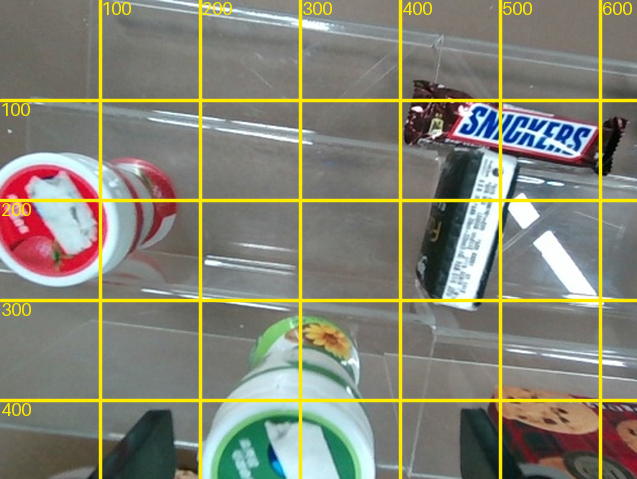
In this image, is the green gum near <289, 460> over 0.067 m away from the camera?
yes
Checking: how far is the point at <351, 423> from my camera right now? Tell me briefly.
Looks like 0.15 m.
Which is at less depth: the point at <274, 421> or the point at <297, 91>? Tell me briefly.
Going with the point at <274, 421>.
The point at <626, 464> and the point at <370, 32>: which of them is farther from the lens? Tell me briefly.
The point at <370, 32> is further away.
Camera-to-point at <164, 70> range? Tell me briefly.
It's 0.36 m away.
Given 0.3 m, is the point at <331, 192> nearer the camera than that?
no
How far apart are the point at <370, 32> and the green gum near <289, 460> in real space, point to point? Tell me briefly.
I'd say 0.30 m.
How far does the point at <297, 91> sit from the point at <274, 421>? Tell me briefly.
That's roughly 0.27 m.
